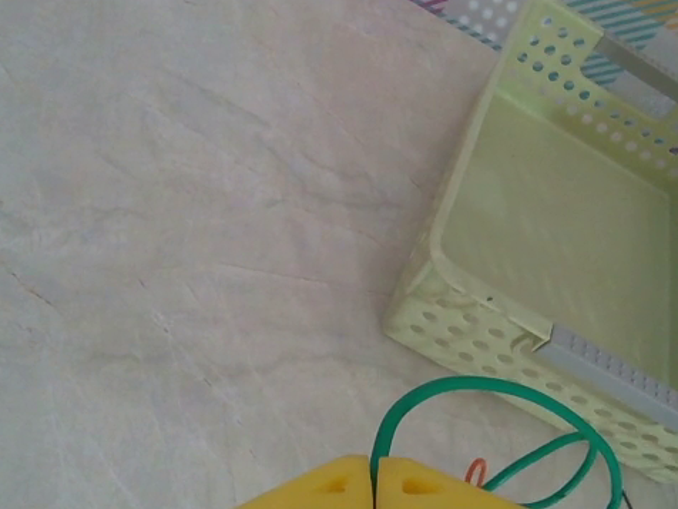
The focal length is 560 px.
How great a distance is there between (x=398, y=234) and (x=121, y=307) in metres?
0.164

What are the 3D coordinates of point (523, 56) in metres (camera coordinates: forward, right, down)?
(0.437, 0.145, -0.156)

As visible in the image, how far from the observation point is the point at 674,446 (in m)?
0.269

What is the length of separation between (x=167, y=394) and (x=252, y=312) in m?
0.058

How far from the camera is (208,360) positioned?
266mm

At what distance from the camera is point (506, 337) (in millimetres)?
255

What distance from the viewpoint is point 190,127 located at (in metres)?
0.340

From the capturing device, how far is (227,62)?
38.1 centimetres

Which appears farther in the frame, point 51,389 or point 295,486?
point 51,389

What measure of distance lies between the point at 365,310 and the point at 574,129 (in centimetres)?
27.3

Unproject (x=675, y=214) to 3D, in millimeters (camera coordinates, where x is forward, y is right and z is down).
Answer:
(444, 277, -33)

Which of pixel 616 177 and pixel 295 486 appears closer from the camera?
pixel 295 486

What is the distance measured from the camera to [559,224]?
39.7 cm

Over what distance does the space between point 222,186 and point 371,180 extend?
96mm

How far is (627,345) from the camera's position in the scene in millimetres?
353

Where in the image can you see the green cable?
(493,384)

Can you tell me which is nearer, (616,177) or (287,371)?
(287,371)

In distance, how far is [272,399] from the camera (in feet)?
0.868
